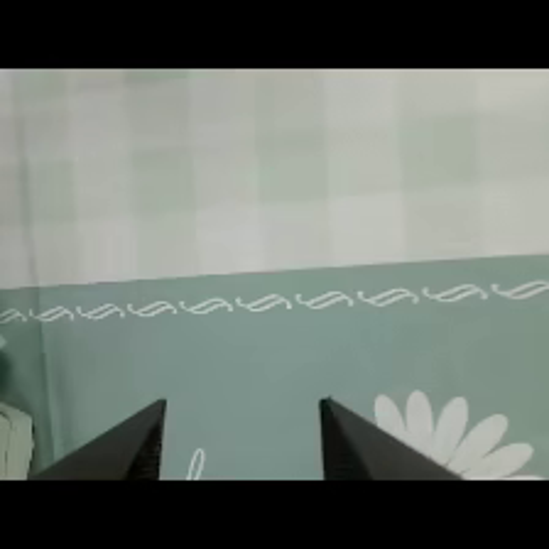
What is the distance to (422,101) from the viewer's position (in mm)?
305

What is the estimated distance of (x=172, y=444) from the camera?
0.352m

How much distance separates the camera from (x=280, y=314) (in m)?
0.330

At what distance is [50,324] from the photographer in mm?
370

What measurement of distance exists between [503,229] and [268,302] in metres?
0.133

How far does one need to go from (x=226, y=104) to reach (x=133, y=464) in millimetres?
243

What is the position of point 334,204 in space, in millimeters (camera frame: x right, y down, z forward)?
(55, -58, 319)

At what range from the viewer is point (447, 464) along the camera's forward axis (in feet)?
1.016

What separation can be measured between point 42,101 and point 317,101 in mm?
175

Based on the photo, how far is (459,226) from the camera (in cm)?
30.3

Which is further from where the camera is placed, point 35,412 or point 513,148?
point 35,412

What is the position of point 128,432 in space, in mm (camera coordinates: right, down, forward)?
(-31, 36, 161)

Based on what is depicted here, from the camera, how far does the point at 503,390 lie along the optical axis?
300mm

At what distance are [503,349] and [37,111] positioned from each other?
1.029ft

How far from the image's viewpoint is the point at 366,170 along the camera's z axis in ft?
1.029

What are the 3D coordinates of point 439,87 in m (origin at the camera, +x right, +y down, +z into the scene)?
(0.108, -0.118, 0.303)

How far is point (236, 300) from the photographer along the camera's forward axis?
1.103 ft

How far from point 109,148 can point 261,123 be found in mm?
97
